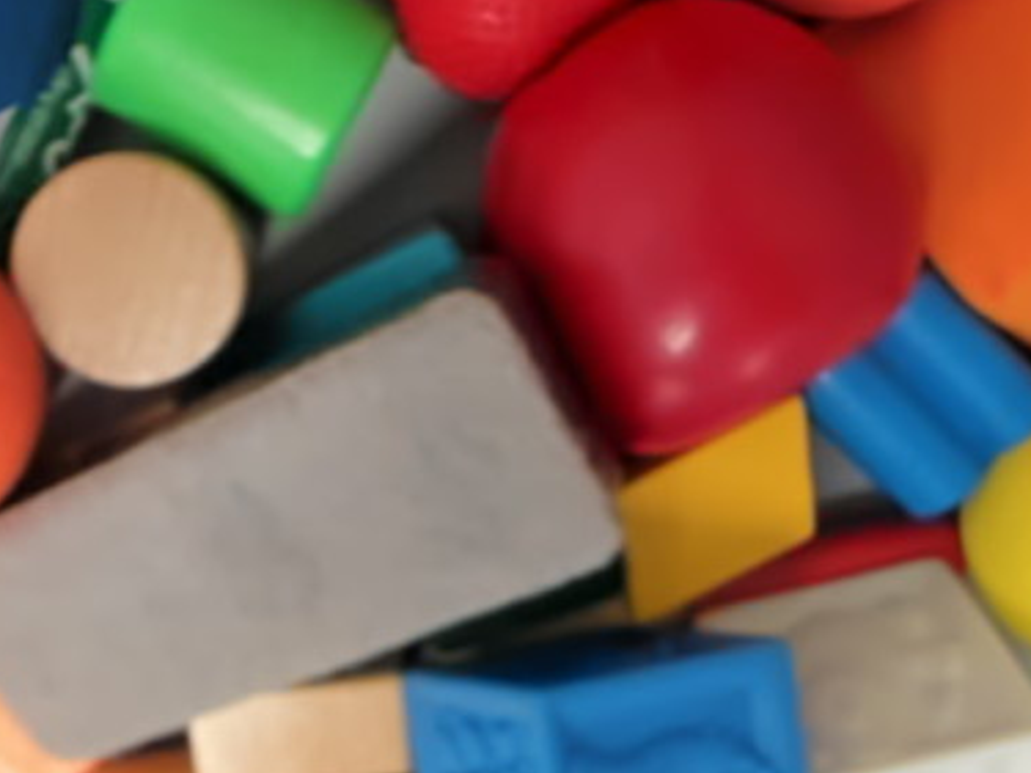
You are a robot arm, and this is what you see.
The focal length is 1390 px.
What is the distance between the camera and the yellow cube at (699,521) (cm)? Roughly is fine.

28

